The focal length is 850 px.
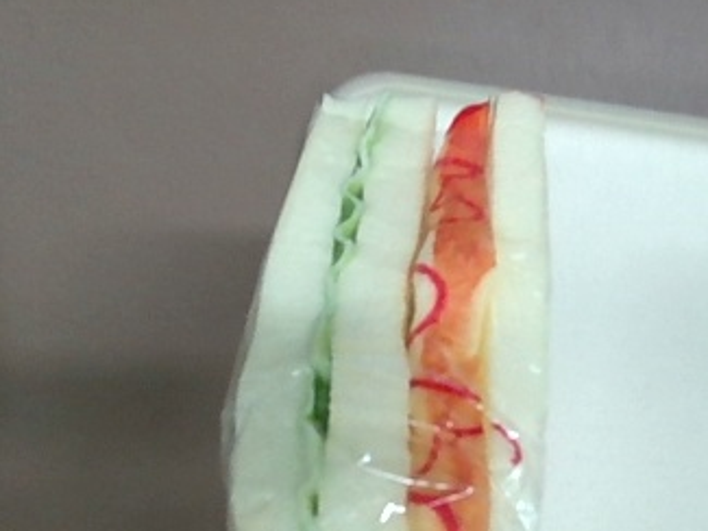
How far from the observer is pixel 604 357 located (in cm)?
38.6

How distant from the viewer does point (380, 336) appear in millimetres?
117

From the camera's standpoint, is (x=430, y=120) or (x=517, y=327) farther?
(x=430, y=120)

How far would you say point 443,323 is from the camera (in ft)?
0.38

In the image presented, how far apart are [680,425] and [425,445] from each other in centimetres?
32.0

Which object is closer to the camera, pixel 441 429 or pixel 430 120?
pixel 441 429

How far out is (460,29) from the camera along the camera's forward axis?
1.256ft

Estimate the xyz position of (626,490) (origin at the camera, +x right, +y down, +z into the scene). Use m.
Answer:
(0.131, 0.109, 0.389)

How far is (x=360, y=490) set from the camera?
0.10 m

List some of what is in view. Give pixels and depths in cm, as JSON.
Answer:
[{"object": "sandwich", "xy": [395, 455], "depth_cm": 10.7}]

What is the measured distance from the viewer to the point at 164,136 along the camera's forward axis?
0.39 meters

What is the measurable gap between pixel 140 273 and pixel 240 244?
0.05 meters

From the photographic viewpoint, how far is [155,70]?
0.39 metres

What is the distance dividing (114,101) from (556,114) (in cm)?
19.5

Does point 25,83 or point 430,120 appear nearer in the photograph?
point 430,120

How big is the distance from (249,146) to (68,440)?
0.15 m

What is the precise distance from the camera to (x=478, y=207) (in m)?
0.13

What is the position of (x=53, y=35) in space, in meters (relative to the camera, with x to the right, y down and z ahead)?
(-0.127, -0.098, 0.390)
